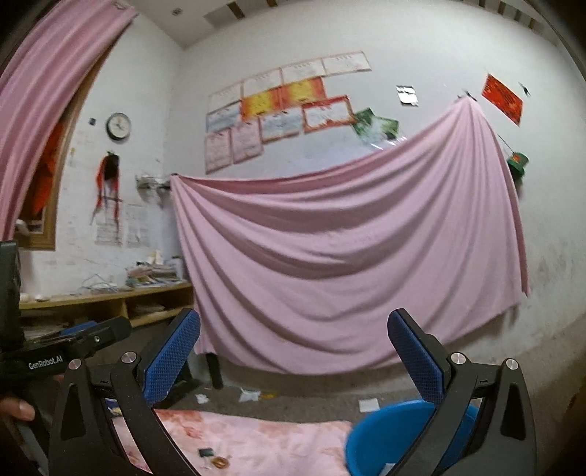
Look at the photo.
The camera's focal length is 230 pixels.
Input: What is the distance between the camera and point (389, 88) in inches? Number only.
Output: 37.9
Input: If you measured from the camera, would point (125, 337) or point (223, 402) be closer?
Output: point (125, 337)
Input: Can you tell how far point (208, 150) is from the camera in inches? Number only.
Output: 51.3
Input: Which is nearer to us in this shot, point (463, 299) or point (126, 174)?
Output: point (463, 299)
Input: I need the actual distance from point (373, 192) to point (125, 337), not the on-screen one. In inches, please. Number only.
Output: 39.4
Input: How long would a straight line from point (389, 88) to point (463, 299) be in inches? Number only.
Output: 45.8
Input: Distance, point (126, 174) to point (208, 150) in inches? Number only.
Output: 22.7
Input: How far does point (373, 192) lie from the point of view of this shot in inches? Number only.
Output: 37.2
